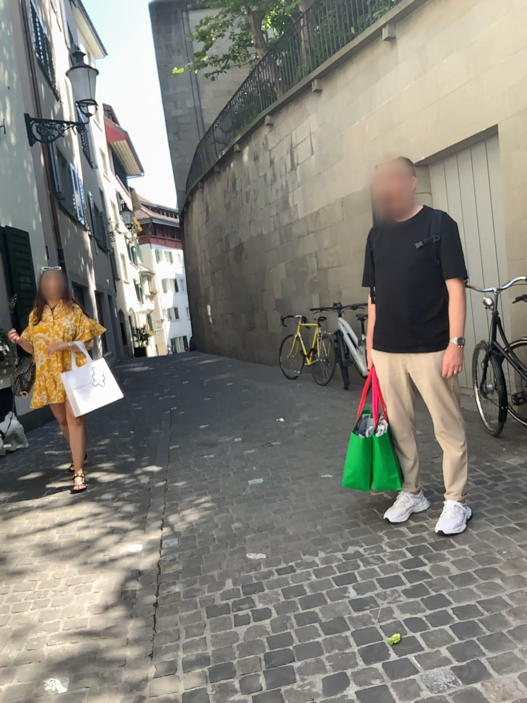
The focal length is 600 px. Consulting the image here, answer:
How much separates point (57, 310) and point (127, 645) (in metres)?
2.97

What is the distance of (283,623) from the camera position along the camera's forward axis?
7.77 feet

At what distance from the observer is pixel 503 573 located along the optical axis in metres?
2.49

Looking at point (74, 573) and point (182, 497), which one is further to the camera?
point (182, 497)

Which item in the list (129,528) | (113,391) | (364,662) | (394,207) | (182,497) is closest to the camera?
(364,662)

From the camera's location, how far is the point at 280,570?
281 centimetres

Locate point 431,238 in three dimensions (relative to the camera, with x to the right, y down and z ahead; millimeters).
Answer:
(805, -543, 2874)

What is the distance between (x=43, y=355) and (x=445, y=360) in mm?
3107

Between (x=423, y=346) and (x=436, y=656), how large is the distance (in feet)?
4.65

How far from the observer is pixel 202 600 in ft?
8.68

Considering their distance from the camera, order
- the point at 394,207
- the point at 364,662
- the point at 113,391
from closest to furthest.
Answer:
the point at 364,662 < the point at 394,207 < the point at 113,391

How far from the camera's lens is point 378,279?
120 inches

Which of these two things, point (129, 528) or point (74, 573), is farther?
point (129, 528)

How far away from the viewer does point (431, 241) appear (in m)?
2.87

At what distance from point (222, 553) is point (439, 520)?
1.12 metres

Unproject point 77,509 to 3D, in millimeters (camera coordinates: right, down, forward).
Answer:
(-1256, 1060, 4053)

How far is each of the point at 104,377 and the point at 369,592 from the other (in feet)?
10.3

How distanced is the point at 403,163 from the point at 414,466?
1.59 metres

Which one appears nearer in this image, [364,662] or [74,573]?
[364,662]

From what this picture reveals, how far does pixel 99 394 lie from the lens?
16.0 feet

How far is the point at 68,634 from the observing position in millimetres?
2491

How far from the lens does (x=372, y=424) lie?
324 cm

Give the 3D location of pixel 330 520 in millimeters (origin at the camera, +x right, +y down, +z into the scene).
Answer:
(373, 934, 3333)
